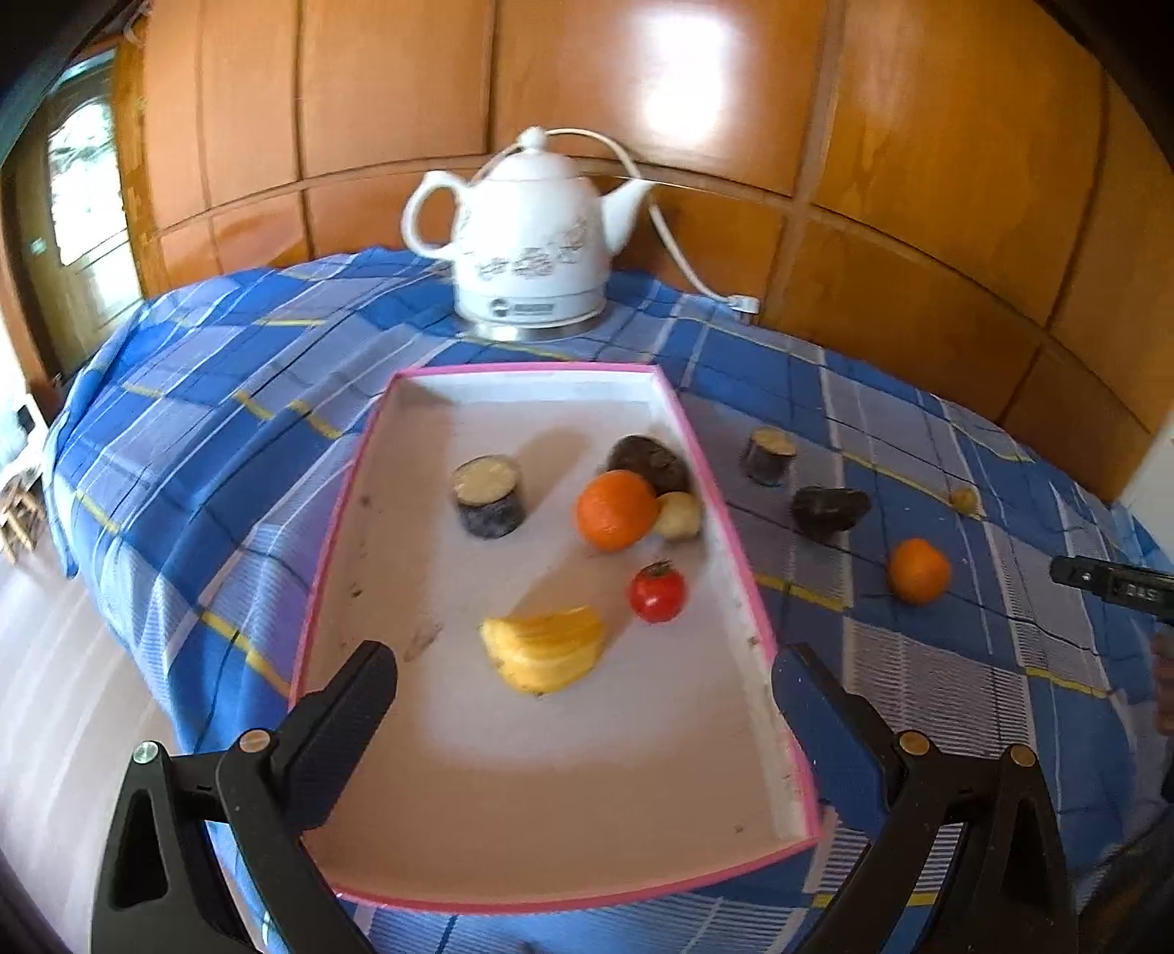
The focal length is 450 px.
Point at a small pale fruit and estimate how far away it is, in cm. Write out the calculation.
Position in the image: (679, 514)
Endpoints: (677, 492), (677, 541)
Apparent size = 541 − 492 = 49 px
True size ≈ 2.5 cm
Distance = focal length × true size ÷ apparent size = 450 × 2.5 ÷ 49 = 23.0 cm
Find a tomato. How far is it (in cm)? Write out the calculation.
Position in the image: (657, 591)
Endpoints: (630, 606), (685, 581)
Apparent size = √((685 − 630)² + (606 − 581)²) = 60 px
True size ≈ 2.6 cm
Distance = focal length × true size ÷ apparent size = 450 × 2.6 ÷ 60 = 19.5 cm
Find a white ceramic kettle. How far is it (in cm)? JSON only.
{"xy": [530, 235], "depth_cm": 32.0}
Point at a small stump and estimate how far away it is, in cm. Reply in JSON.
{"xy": [769, 454], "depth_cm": 27.0}
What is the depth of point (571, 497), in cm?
25.4
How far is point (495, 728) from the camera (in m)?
0.165
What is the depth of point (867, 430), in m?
0.351
